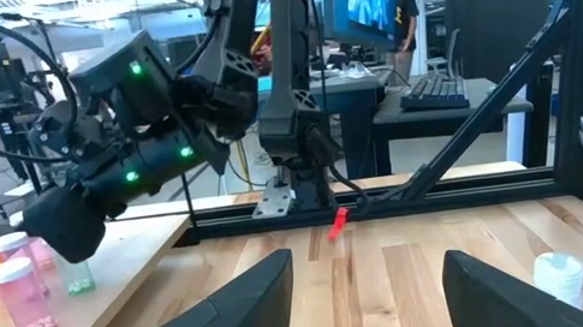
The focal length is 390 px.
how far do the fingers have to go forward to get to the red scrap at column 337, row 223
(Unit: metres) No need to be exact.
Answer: About 0.39 metres.
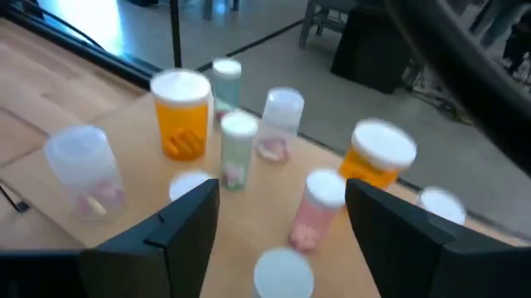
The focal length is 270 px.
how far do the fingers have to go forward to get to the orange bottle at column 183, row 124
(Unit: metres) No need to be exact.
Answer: About 0.11 metres.
